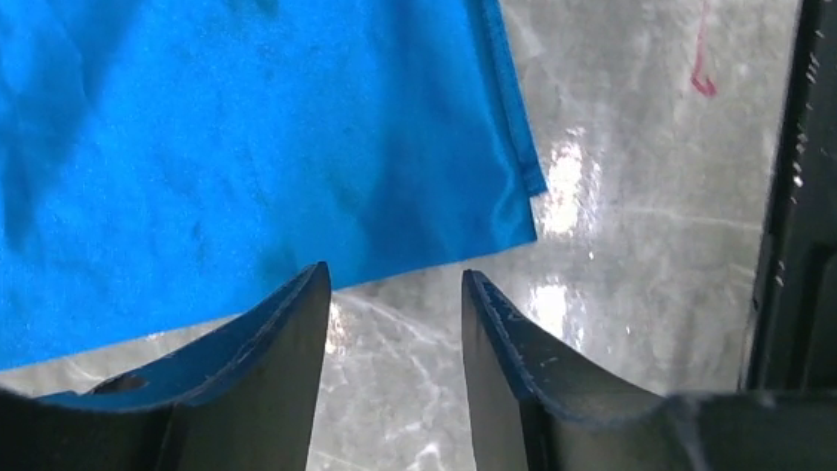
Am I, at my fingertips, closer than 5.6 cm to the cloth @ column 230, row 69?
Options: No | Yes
No
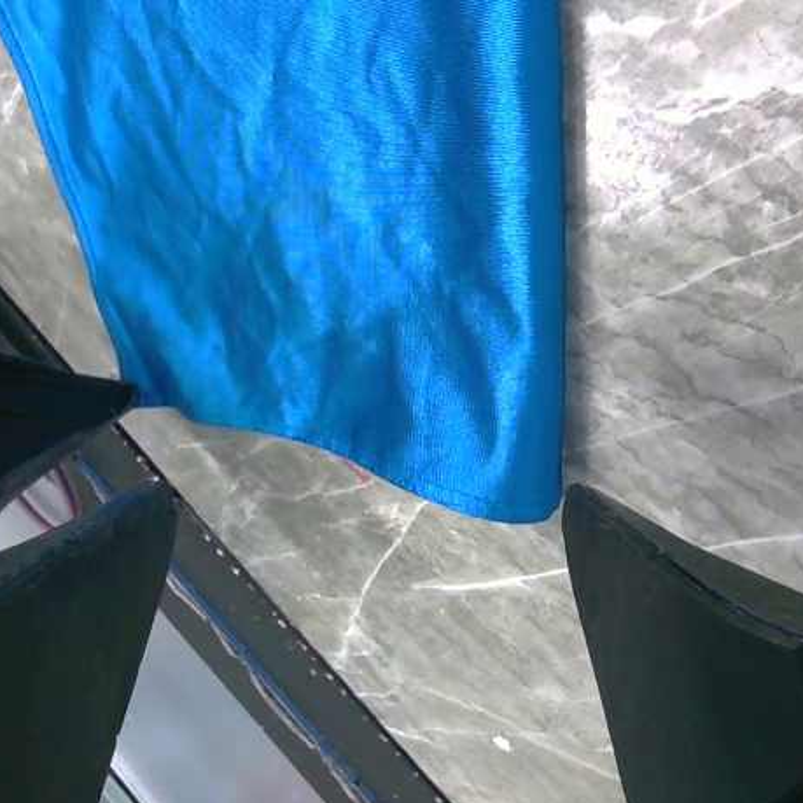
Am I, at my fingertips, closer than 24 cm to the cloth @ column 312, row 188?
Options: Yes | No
Yes
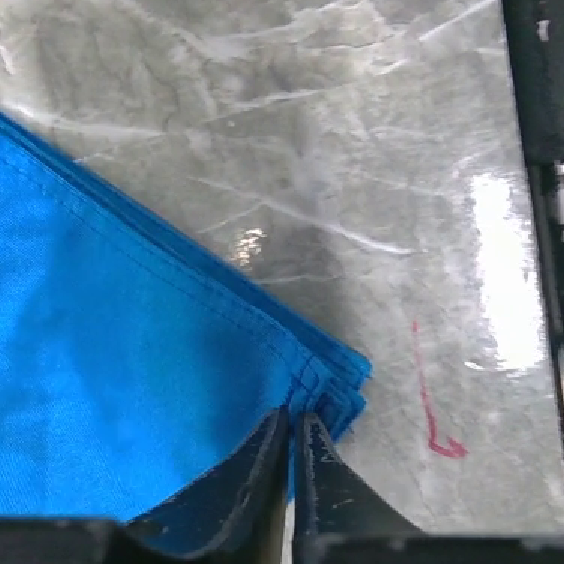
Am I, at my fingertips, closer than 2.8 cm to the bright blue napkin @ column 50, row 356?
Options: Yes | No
No
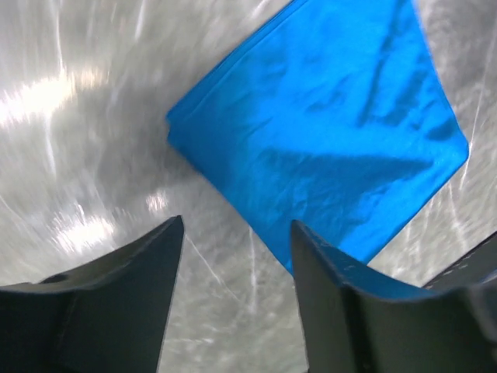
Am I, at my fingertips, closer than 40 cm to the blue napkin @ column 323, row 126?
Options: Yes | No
Yes
